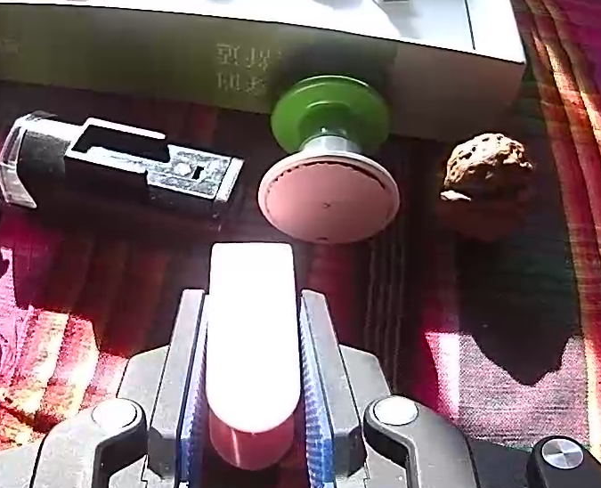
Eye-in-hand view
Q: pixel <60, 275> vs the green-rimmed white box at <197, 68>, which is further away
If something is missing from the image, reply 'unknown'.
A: the green-rimmed white box at <197, 68>
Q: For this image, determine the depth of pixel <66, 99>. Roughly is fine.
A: around 170 mm
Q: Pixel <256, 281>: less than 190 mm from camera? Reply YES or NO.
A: YES
